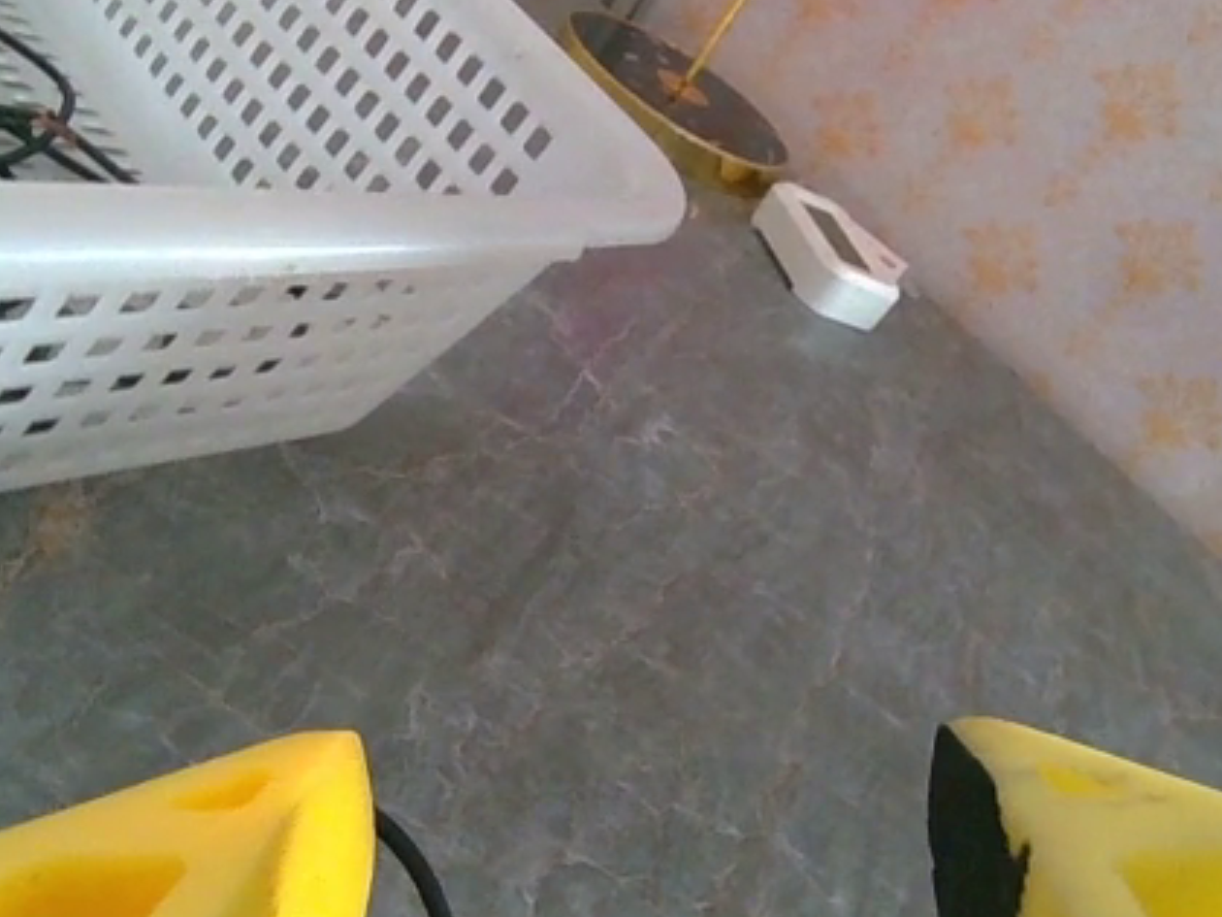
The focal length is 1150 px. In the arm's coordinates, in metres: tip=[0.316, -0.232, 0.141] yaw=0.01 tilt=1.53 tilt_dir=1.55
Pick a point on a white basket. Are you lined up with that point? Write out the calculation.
White basket: pixel (362, 144)
Going straight down, the gripper lands: below the picture
Error right in the picture ~ -0.058 m
Error up in the picture ~ 0.243 m
Picture right, in the arm's axes = (cos(yaw), sin(yaw)) = (cos(0.01), sin(0.01)) = (1.000, 0.010)
Picture up, in the arm's axes = (-sin(yaw), cos(yaw)) = (-0.010, 1.000)
Move = error right * picture right + error up * picture up = -0.058 * (1.000, 0.010) + 0.243 * (-0.010, 1.000) = (-0.060, 0.242) m
New position = tip + move = (0.316, -0.232) + (-0.060, 0.242) = (0.256, 0.010) m
Distance to move = sqrt((-0.060)**2 + 0.242**2) = 0.249 m
Lined up (within 0.02 m)? 0.249 >= 0.02, so no
